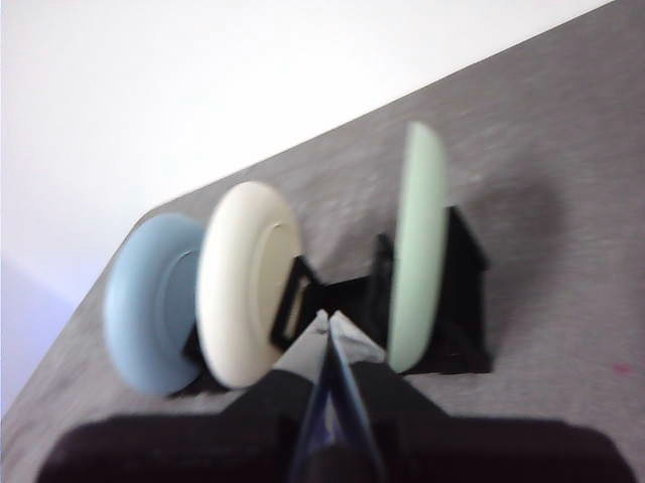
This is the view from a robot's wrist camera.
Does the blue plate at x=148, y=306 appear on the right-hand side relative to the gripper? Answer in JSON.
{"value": false}
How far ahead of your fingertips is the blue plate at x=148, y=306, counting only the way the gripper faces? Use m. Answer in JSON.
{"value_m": 0.280}
